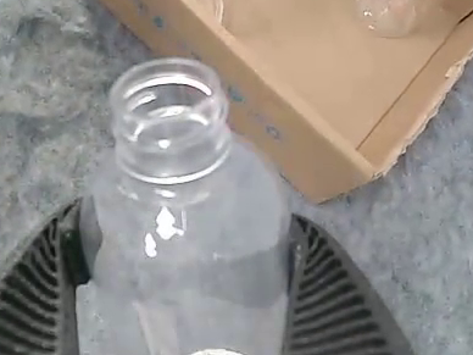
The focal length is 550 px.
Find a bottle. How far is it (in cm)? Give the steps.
Pixel: (184, 217)
Edges: (83, 242), (288, 242)
Apparent span = 288 - 83 = 205 px
Actual span ≈ 4.5 cm
Distance from the camera = focal length × actual span / apparent span = 550 × 4.5 / 205 = 12.1 cm
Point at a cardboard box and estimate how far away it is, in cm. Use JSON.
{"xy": [333, 99], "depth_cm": 27.4}
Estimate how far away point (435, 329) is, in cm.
24.5
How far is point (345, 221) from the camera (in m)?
0.254
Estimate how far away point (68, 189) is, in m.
0.235
